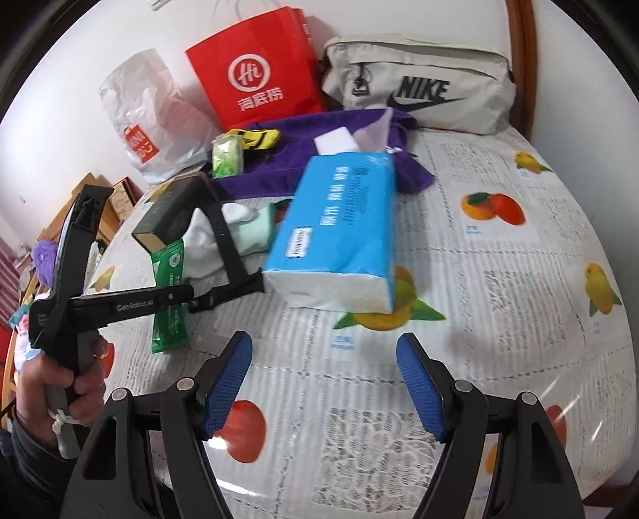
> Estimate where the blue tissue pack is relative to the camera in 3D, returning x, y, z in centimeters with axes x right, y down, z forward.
(0.5, -0.9, 16.2)
